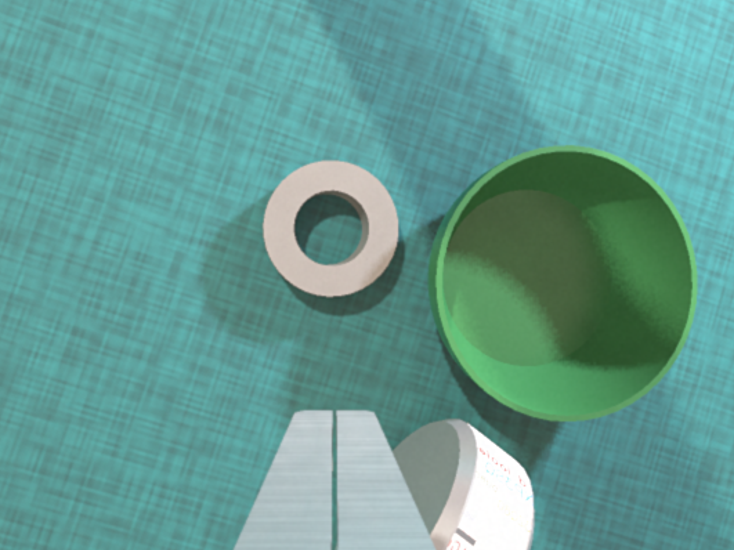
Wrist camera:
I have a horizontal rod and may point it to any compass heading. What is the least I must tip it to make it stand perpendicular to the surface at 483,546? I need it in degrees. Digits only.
70
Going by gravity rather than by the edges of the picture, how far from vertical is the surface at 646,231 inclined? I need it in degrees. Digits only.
15
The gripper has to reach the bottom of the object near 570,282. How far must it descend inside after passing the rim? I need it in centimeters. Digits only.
4
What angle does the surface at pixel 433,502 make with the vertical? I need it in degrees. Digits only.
0
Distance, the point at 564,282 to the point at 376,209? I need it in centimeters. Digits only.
10
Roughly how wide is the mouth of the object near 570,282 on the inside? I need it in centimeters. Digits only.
11
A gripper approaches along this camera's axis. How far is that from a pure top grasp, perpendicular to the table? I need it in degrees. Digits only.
10
